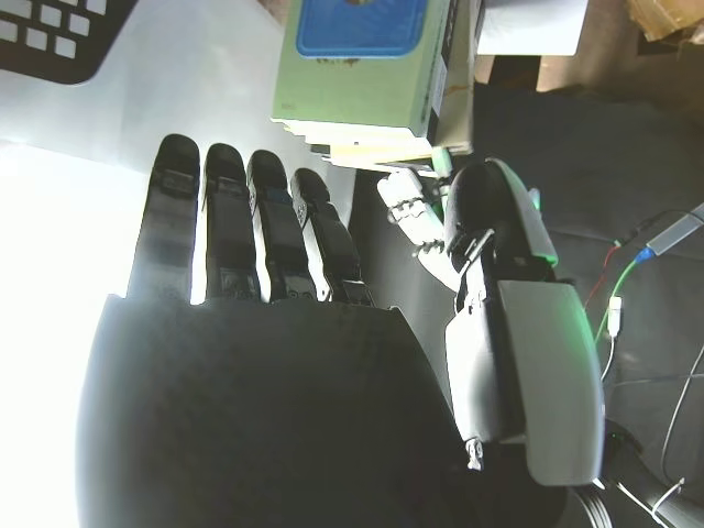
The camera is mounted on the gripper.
How far from the camera would you say the surface at [642, 292] is?
A: 109.7cm
B: 69.5cm
C: 44.0cm
Answer:
B
Could you tell me how far apart the surface at [657, 399] and the surface at [402, 50] really are?
A: 9.5cm
B: 40.3cm
C: 19.5cm
D: 83.2cm
Answer:
D
Estimate the camera's range to the surface at [436, 41].
A: 15.6cm
B: 65.5cm
C: 31.9cm
D: 134.3cm
Answer:
C
Does the surface at [402, 50] fall at a range of less than 70cm from the camera?
A: No
B: Yes
Answer:
B
